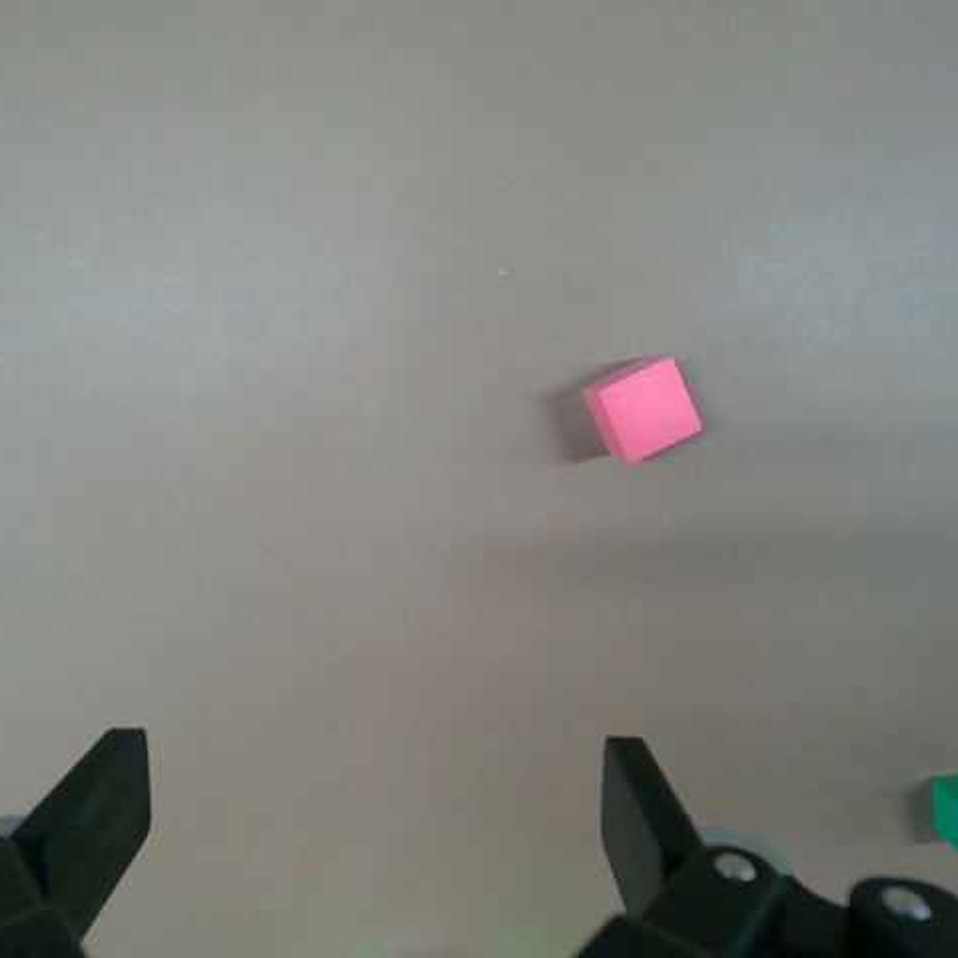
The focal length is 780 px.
The sideways and vertical offset from the gripper's axis to the red cube located at [643, 408] is 17cm right and 8cm up.
The gripper's remaining advance to be level with the red cube located at [643, 408] is 41cm.
